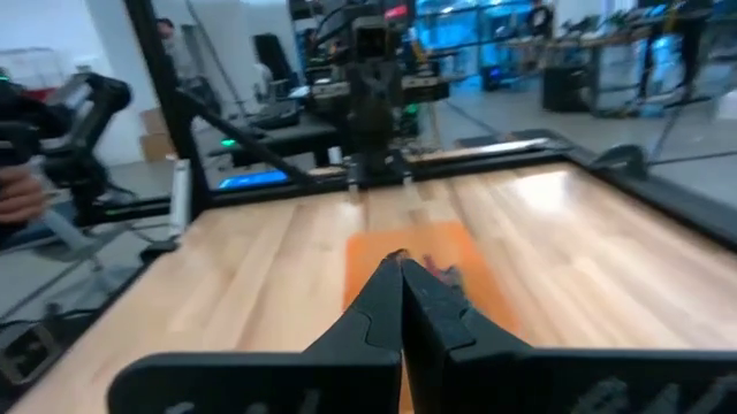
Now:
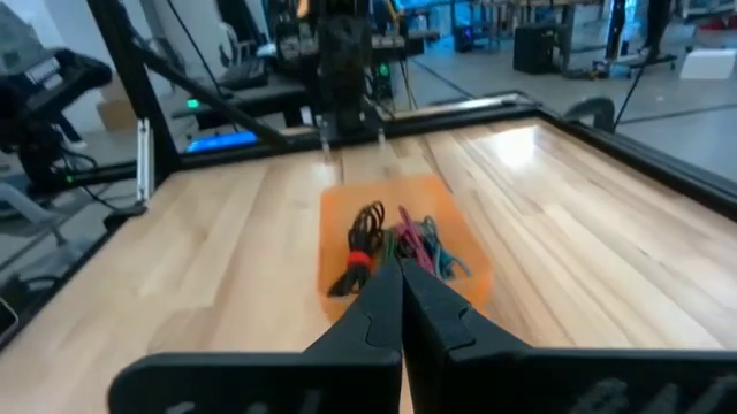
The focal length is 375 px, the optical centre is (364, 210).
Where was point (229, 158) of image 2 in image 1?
[260, 196]
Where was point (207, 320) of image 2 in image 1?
hidden
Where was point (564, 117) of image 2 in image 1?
[593, 164]
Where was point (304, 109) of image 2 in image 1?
[334, 150]
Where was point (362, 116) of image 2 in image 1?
[388, 160]
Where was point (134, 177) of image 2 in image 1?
[170, 213]
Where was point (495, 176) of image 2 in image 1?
[522, 223]
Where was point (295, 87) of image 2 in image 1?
[326, 128]
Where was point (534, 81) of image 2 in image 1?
[563, 119]
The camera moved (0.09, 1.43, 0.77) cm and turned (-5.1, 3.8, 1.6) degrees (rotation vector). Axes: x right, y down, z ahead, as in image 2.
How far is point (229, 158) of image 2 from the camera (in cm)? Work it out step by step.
In image 1: (260, 196)
Lens distortion: small
Corrected for the turn = (260, 196) rotated by (5.1, -3.8, -1.6) degrees = (231, 165)
Parallax in y = 165 - 158 = 7 px, too small to triangulate
Depth ~ 72.3 cm
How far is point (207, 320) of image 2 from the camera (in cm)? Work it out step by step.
In image 1: hidden, so can't triangulate
Depth ~ 34.6 cm
